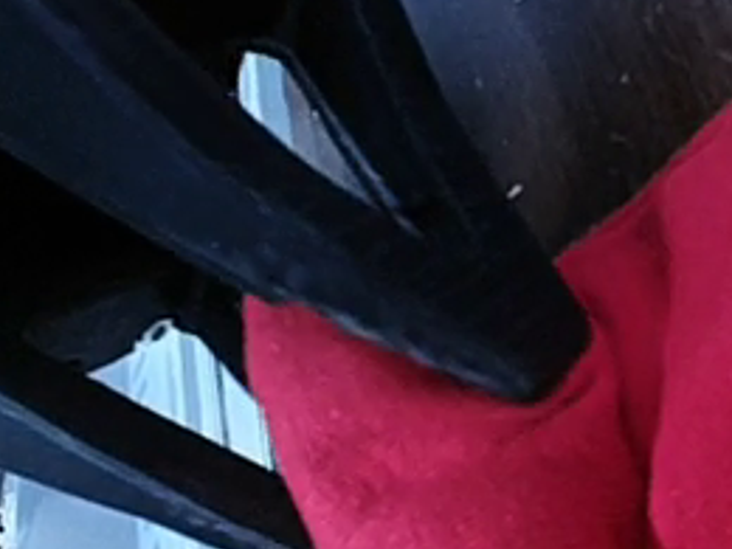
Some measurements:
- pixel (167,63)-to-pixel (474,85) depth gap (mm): 61
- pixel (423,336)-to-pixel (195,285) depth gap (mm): 61
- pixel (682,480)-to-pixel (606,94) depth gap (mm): 37
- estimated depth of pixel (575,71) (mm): 127
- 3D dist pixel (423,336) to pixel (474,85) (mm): 72
